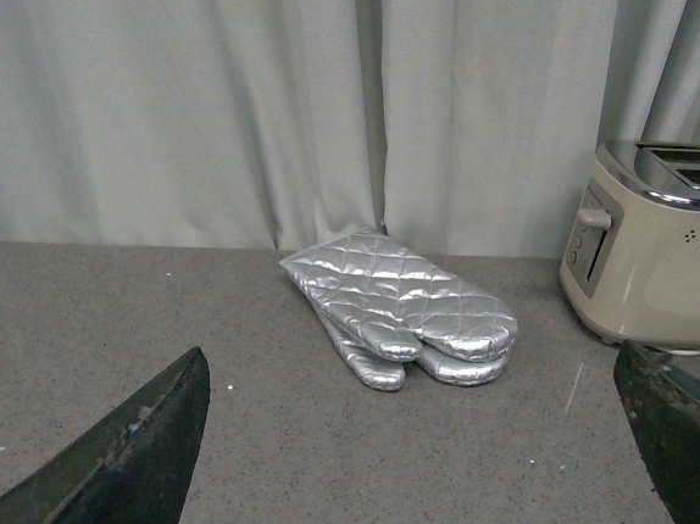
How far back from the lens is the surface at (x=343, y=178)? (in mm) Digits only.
623
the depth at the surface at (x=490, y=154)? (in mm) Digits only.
606
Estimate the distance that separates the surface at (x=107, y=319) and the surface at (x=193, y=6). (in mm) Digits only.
356
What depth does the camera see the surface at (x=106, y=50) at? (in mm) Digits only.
557
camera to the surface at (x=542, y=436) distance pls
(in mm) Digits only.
421
